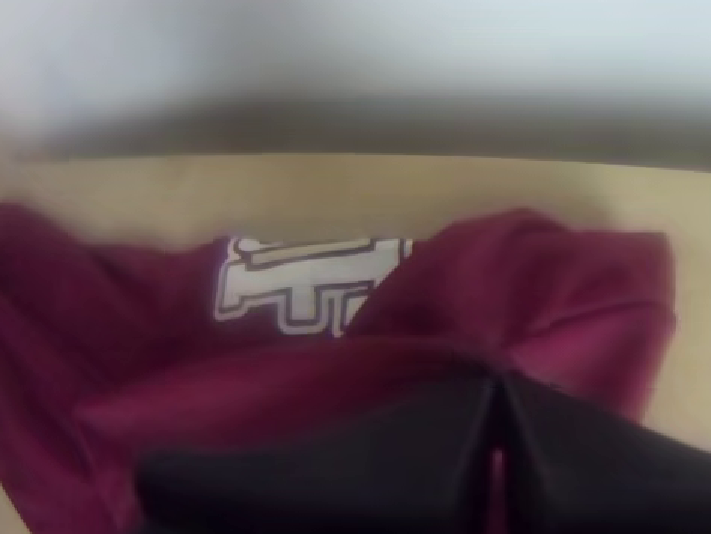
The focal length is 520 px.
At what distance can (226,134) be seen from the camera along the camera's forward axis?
1.674 ft

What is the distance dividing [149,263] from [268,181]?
3.13 inches

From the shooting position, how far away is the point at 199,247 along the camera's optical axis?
258 millimetres

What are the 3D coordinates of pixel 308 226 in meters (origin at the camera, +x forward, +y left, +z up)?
(0.245, 0.022, 0.019)

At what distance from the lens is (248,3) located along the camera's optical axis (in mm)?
339

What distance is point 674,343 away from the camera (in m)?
0.147

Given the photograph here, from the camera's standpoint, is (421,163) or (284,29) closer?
(421,163)

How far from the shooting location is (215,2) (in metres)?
0.347

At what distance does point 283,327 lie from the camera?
0.204 m

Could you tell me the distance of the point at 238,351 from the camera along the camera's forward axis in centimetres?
21.2

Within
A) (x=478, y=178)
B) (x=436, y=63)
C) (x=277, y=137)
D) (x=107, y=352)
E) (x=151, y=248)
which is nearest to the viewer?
(x=478, y=178)

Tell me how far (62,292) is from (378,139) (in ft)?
0.911

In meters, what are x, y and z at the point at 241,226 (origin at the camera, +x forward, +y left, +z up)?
(0.268, 0.061, 0.020)

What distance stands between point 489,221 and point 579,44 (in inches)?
6.99

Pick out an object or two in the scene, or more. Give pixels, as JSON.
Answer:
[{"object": "t-shirt", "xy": [232, 396]}]

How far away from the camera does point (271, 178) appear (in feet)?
0.907

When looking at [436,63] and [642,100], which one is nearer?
[642,100]

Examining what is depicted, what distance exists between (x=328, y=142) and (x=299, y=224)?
9.08 inches
